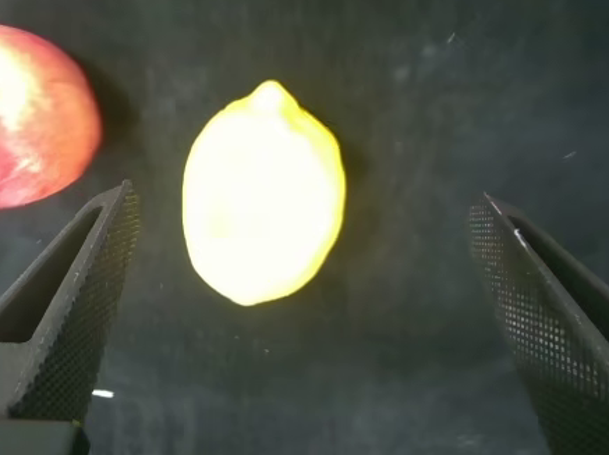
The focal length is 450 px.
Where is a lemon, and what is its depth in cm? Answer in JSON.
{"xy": [264, 192], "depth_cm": 15.3}
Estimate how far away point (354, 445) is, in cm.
25.3
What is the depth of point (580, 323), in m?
0.082
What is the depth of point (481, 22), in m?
0.172
